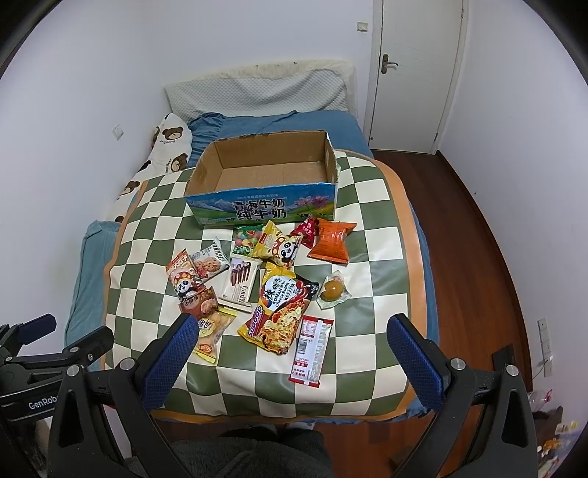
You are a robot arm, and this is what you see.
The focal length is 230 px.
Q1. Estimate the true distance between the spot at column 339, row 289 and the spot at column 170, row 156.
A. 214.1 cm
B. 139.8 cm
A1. B

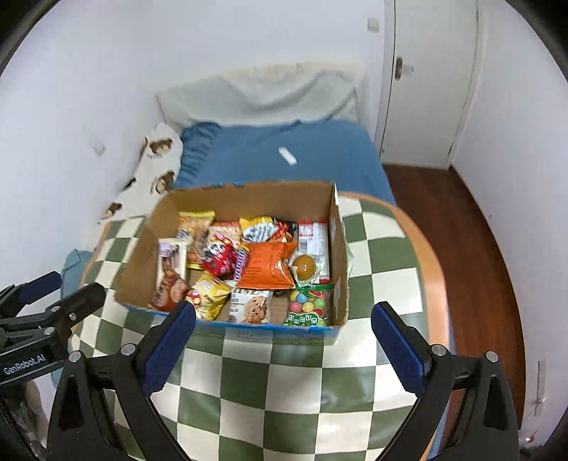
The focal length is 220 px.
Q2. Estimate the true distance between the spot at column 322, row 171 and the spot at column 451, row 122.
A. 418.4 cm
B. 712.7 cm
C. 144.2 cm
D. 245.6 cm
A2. C

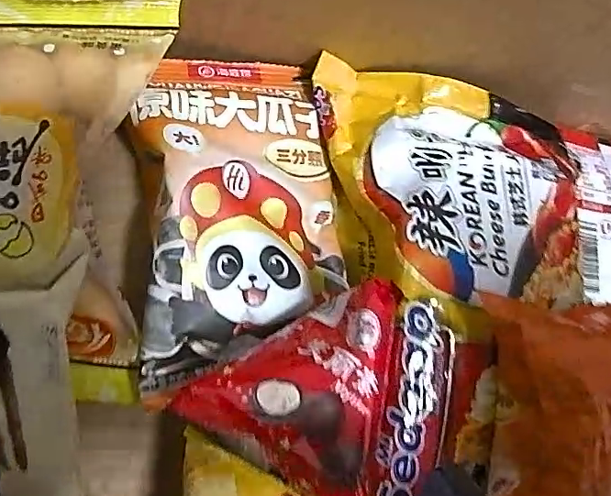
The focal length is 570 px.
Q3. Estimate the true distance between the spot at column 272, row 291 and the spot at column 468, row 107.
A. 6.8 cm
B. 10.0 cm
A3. B

